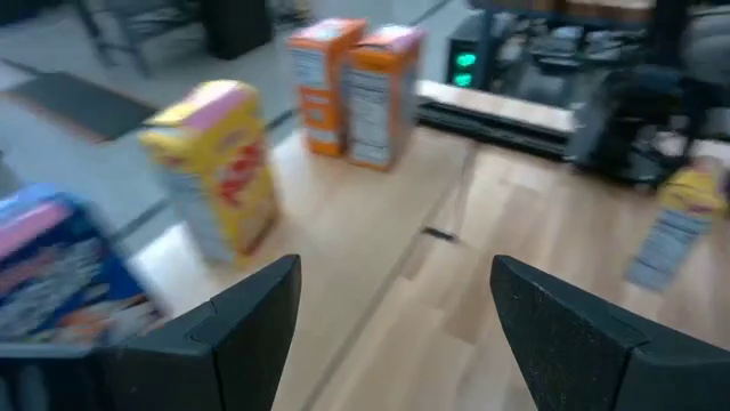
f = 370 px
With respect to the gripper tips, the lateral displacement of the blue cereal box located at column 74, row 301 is 0.160 metres to the left.
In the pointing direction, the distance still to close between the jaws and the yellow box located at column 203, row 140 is 0.127 metres.
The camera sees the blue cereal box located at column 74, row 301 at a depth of 0.186 metres.
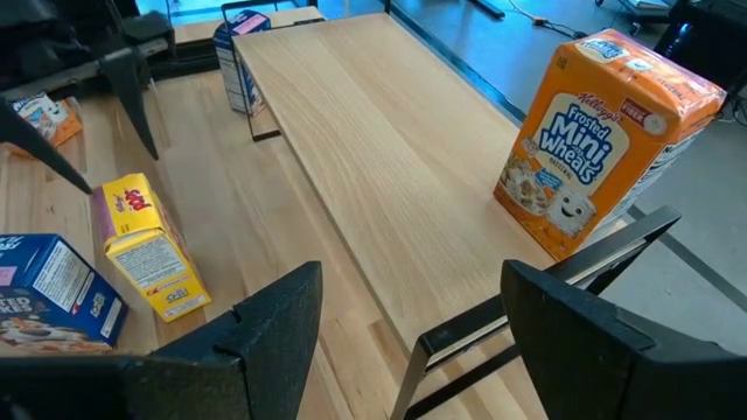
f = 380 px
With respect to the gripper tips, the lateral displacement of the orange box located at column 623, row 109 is 0.108 metres to the right.
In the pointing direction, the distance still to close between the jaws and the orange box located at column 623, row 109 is 0.093 metres.
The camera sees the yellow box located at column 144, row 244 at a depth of 0.274 metres.
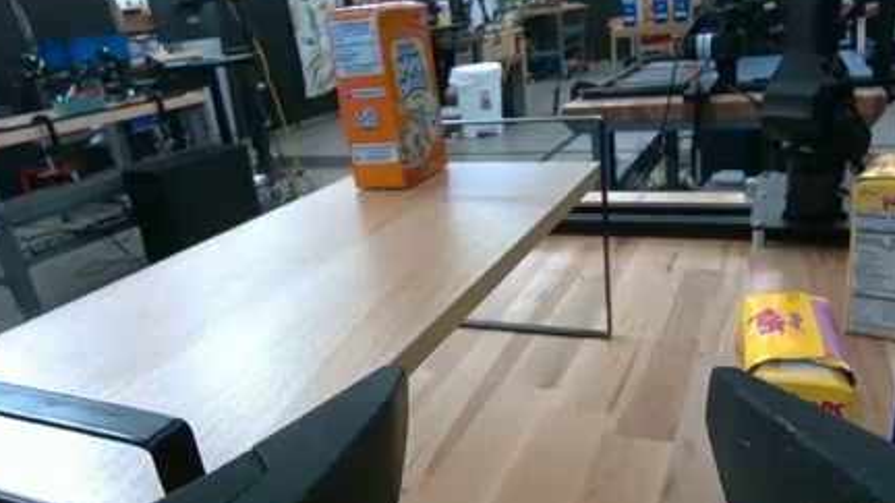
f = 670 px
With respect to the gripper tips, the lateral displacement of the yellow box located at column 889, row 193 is 0.257 metres to the right.
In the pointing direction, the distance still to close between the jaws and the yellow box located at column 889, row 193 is 0.365 metres.
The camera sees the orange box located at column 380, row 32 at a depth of 0.435 metres.
